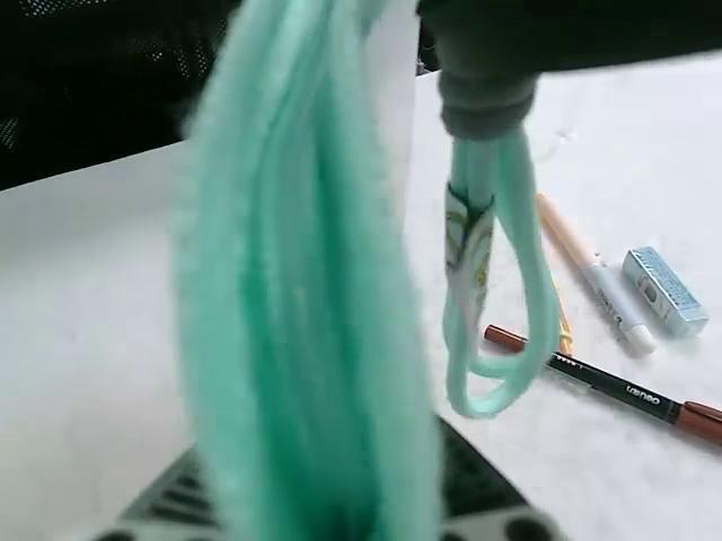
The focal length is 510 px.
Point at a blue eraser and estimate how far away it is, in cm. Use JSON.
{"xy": [666, 291], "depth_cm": 29.3}
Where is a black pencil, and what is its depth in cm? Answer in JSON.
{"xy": [609, 382], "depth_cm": 25.8}
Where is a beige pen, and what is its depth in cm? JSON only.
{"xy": [587, 272], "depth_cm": 31.9}
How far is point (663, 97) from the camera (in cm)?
46.3
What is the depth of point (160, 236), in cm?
36.5
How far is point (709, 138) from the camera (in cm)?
41.4
